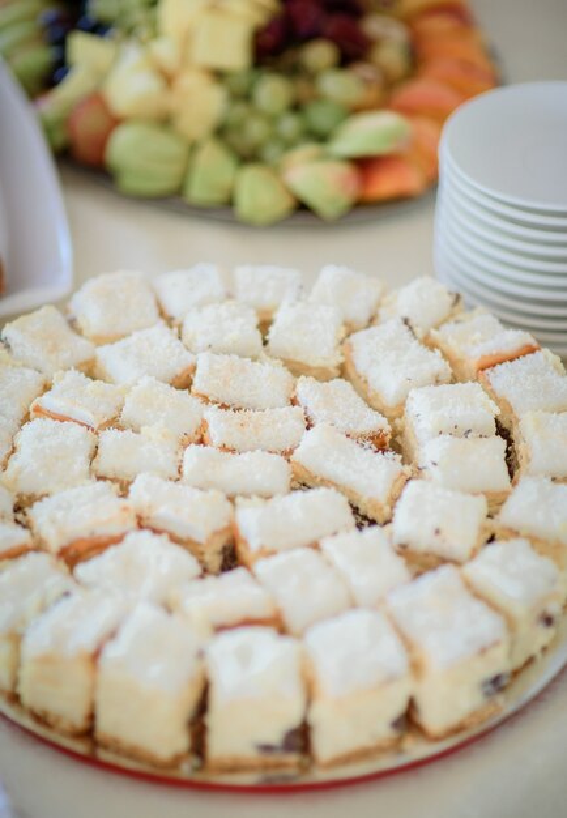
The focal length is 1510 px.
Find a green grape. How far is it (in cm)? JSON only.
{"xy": [341, 86], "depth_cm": 78.8}
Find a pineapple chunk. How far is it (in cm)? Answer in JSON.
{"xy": [222, 41], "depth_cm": 78.1}
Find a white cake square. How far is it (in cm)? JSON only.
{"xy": [451, 651], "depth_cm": 53.0}
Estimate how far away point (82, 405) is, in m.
0.609
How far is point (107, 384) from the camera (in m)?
0.623
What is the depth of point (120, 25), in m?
0.823
